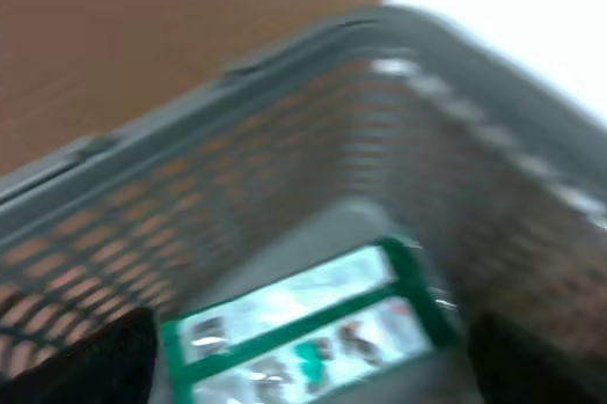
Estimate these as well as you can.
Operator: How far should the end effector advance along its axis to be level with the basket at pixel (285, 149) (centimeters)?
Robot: Something like 25.4 centimeters.
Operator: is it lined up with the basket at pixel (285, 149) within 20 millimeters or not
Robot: No
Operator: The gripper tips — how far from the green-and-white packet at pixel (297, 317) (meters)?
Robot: I estimate 0.331 meters.
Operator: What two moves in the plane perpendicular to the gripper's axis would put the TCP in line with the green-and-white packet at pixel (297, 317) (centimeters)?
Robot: The gripper should go 1.5 centimeters to the left and 22.8 centimeters down.
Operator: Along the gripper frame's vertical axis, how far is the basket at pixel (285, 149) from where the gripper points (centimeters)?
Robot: The gripper's vertical error to the basket at pixel (285, 149), expressed in its own frame, is 4.0 centimeters down.
